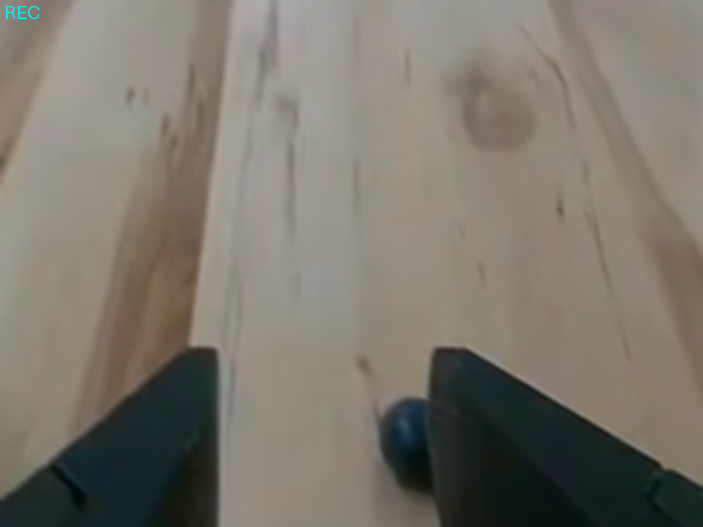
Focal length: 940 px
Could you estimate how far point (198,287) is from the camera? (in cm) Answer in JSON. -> {"value_cm": 17.2}
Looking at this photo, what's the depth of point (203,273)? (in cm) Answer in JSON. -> {"value_cm": 17.4}
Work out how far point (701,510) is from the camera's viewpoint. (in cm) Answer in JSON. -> {"value_cm": 7.1}
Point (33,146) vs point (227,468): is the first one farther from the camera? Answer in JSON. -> {"value": true}
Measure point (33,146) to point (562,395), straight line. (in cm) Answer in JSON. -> {"value_cm": 12.1}
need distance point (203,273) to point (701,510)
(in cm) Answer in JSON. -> {"value_cm": 11.7}
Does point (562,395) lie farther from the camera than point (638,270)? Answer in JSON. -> {"value": false}
